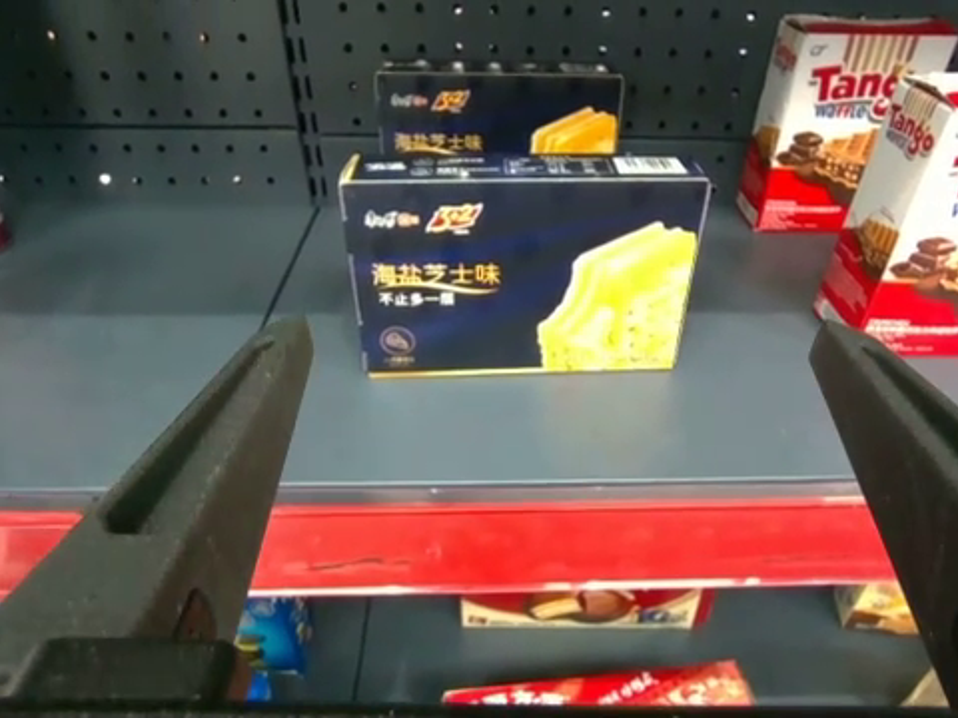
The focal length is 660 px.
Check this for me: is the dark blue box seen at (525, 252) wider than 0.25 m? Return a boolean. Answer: false
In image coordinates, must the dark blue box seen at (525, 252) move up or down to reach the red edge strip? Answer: down
